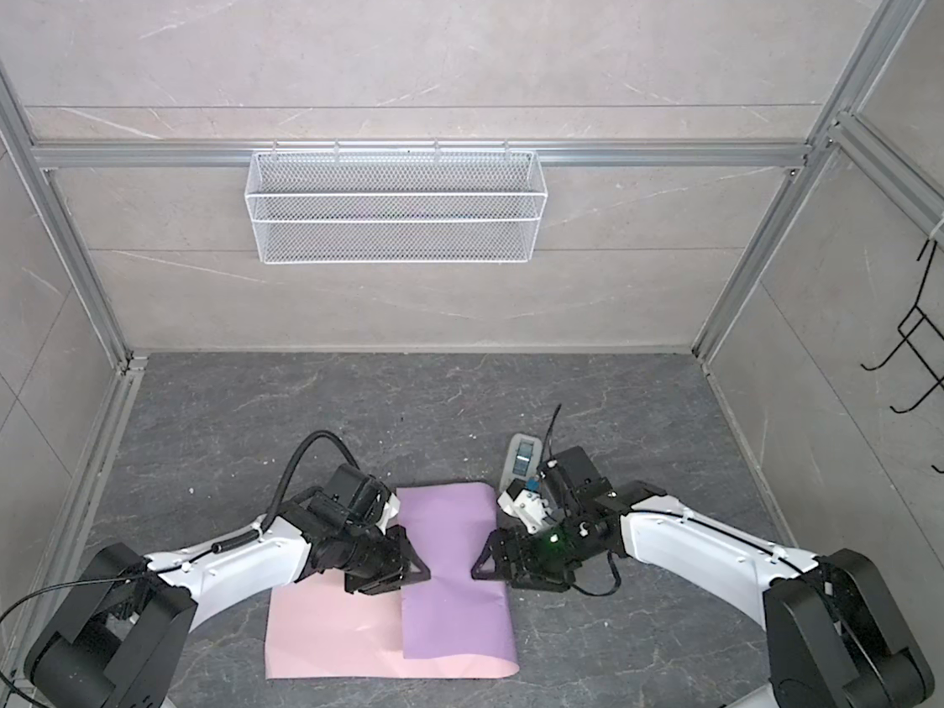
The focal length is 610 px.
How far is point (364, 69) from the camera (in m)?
0.849
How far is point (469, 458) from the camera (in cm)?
106.7
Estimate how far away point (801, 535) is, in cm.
102.2
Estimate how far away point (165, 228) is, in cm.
104.5
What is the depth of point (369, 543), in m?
0.765
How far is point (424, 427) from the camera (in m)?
1.113
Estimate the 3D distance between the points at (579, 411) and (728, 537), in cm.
59.8
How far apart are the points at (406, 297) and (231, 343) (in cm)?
37.7
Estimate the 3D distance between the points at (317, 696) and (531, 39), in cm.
92.8
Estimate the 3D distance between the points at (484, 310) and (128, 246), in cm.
66.2
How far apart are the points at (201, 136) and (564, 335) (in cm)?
76.4
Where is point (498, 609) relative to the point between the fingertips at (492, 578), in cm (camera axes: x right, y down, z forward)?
0.1, 3.2, -3.7
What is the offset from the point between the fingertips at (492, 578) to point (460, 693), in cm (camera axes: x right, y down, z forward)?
-5.0, 14.4, -3.9
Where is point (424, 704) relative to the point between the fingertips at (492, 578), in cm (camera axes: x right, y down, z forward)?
-9.9, 15.5, -4.7
